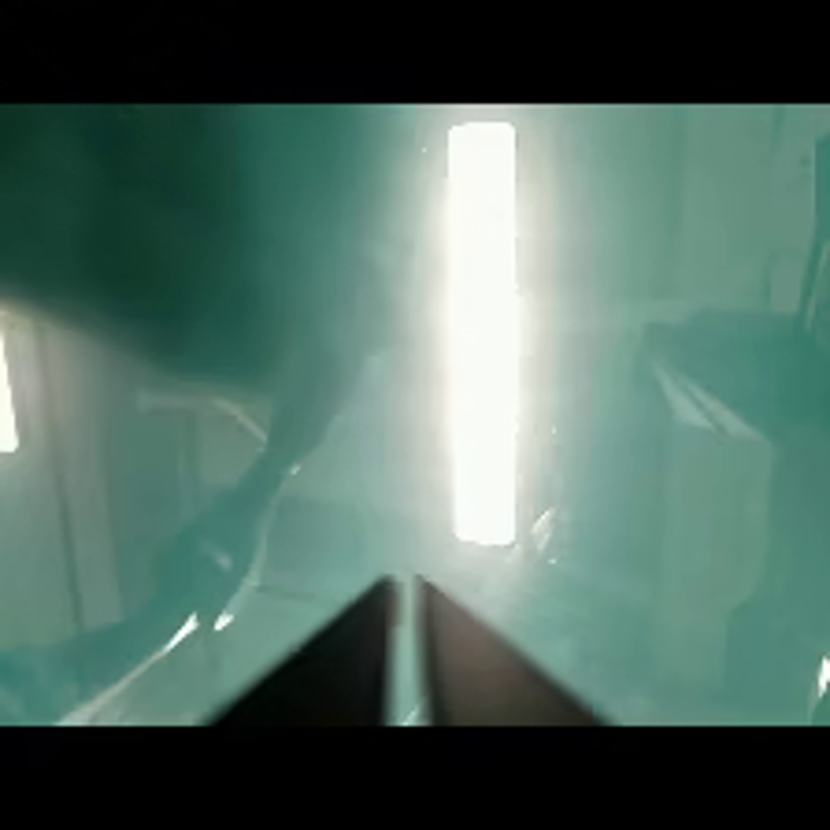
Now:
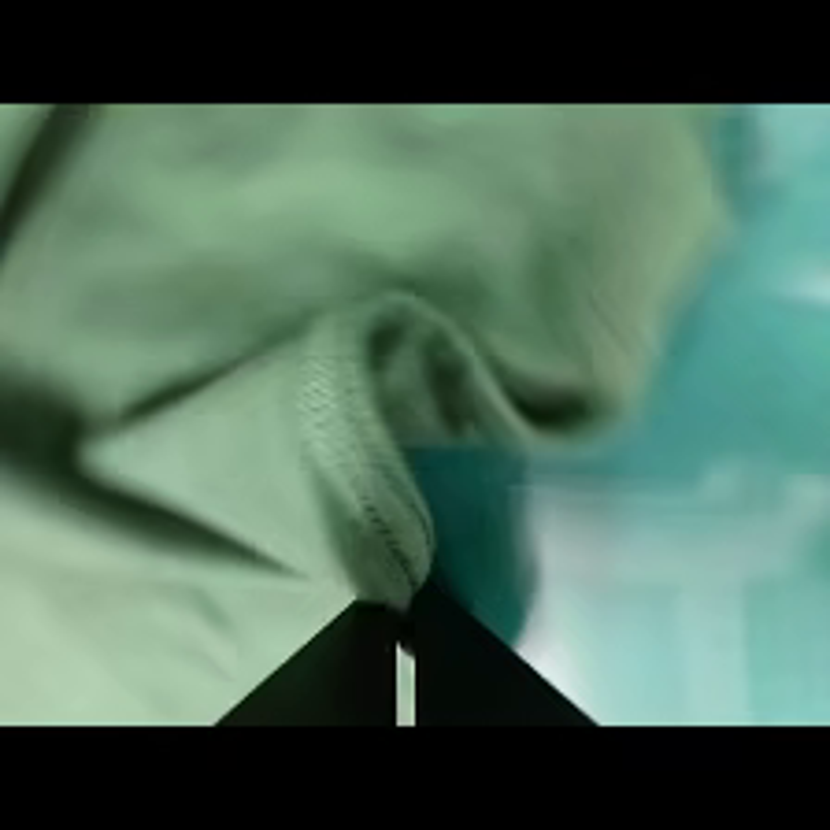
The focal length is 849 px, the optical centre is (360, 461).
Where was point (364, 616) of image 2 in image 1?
on the gripper
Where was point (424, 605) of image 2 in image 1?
on the gripper
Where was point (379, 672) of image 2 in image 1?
on the gripper
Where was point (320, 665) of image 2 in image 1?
on the gripper
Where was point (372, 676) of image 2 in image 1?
on the gripper
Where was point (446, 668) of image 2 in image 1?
on the gripper
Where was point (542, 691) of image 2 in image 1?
on the gripper
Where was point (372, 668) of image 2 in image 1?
on the gripper
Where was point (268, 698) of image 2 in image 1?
on the gripper
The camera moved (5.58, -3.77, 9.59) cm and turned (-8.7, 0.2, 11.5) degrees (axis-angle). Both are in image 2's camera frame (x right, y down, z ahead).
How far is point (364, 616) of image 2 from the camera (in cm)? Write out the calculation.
Match in image 1: it moves with the camera, so can't triangulate
Depth ≈ 14.3 cm
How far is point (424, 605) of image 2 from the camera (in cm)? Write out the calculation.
Match in image 1: it moves with the camera, so can't triangulate
Depth ≈ 14.8 cm
